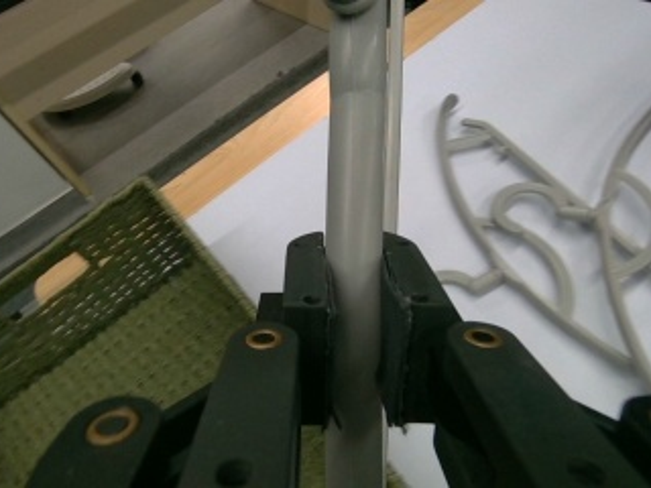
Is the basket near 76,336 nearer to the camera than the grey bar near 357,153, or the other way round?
the grey bar
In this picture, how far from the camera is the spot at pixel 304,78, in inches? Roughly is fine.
64 inches
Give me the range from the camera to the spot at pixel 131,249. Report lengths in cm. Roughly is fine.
41 centimeters
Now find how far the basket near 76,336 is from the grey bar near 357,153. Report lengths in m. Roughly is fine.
0.42 meters
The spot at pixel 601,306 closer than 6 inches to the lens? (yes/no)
no
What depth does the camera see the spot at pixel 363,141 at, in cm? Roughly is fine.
9 centimeters
